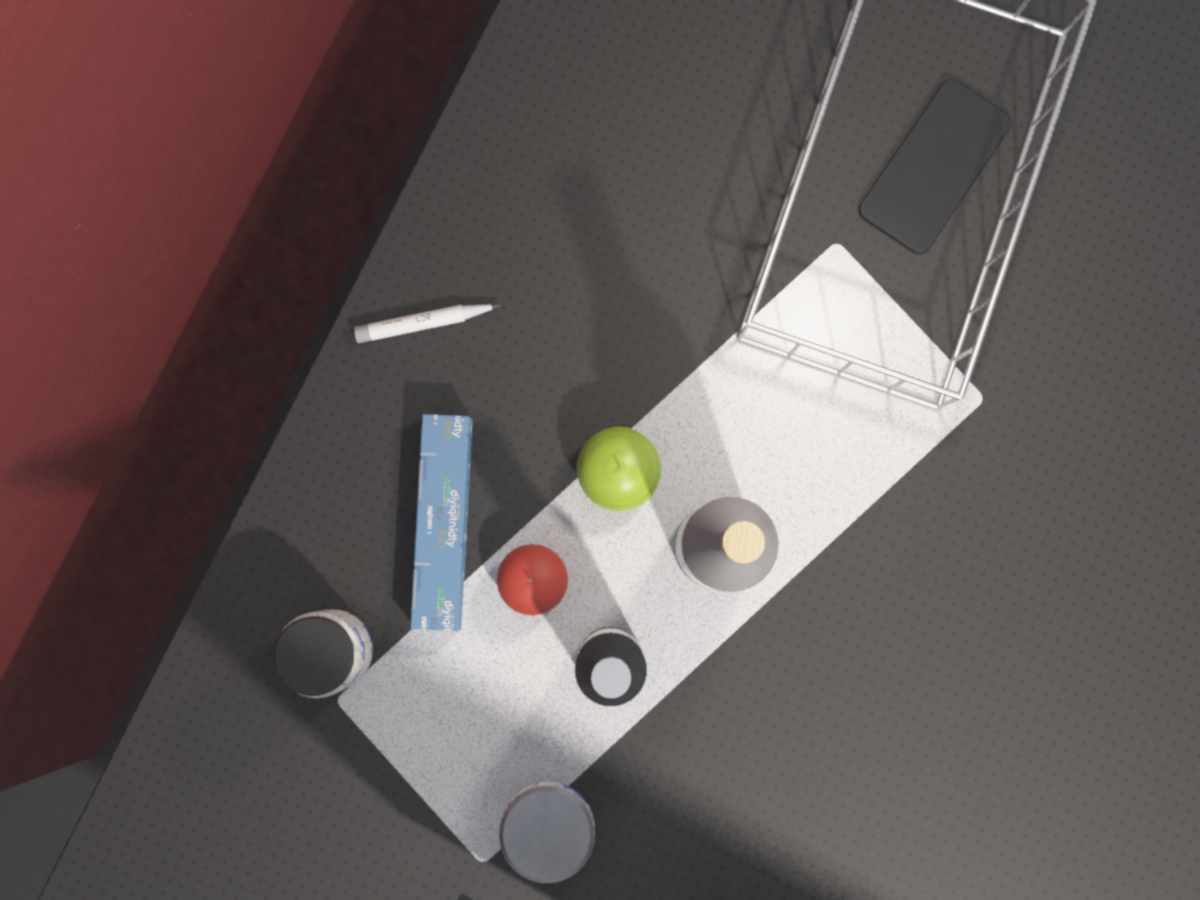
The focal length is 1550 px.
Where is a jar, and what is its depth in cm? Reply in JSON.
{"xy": [322, 653], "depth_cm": 131.8}
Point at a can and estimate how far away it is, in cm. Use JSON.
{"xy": [547, 832], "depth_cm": 137.1}
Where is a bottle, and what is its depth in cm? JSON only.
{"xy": [610, 667], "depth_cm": 118.7}
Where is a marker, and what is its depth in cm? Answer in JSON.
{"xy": [419, 322], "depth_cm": 142.5}
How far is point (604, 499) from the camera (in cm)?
137.0
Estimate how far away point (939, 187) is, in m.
1.439
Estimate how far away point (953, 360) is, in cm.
142.7
